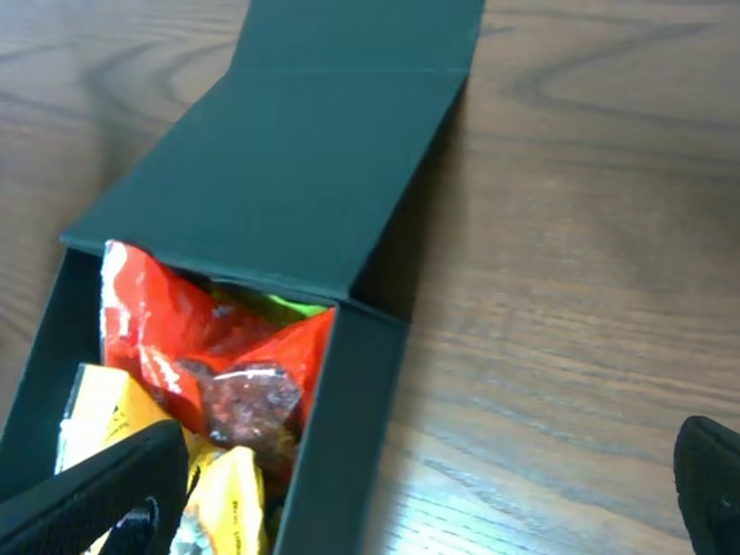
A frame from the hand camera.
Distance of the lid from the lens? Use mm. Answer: 279 mm
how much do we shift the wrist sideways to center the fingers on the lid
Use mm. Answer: 95 mm left
